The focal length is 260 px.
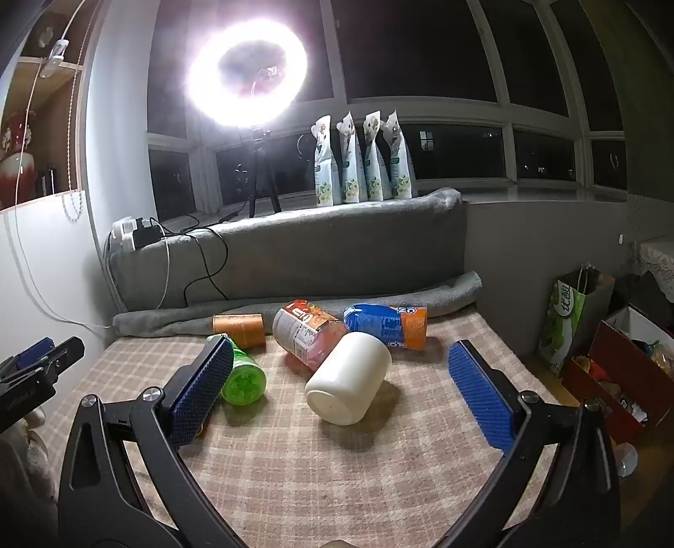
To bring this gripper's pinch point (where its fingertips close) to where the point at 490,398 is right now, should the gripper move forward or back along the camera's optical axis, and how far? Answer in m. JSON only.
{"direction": "back", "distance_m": 0.063}

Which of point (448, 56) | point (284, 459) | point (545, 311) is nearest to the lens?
point (284, 459)

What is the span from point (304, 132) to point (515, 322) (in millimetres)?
1136

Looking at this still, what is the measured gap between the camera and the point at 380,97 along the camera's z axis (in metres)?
1.051

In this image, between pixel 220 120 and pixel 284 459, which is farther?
pixel 220 120

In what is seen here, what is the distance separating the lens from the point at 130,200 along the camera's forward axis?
60.1cm

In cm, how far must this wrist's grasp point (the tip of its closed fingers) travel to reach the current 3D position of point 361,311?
25.2

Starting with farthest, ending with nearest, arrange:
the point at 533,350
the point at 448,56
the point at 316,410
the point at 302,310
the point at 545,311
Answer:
the point at 448,56 > the point at 533,350 > the point at 545,311 > the point at 302,310 > the point at 316,410

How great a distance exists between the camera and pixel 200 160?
3.518ft

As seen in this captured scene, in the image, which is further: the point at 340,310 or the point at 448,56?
the point at 448,56

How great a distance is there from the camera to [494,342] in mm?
335

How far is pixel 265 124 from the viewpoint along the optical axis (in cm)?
50.3

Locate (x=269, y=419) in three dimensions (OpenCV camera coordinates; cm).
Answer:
(-8.5, 18.7, 27.2)

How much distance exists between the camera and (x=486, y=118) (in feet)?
3.408

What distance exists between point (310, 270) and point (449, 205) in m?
0.287

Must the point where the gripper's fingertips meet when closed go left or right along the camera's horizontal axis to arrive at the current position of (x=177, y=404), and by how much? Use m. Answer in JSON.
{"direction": "left", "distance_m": 0.052}

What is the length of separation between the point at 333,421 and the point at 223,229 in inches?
15.34

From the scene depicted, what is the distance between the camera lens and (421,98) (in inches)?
40.67

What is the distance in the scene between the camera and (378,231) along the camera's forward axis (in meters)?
0.457

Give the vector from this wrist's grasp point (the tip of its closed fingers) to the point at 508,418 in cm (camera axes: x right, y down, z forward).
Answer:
(4.8, 0.8, -7.5)

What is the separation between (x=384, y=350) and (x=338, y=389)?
0.271ft

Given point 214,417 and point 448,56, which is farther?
point 448,56

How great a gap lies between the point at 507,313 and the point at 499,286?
8.7cm

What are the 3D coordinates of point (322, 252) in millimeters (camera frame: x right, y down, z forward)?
(-31, -26, 469)

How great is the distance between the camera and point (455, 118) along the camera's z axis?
105.4 cm

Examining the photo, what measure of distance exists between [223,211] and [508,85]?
170.8 centimetres

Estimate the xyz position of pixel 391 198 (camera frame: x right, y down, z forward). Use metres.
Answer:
(0.133, -0.172, 0.629)
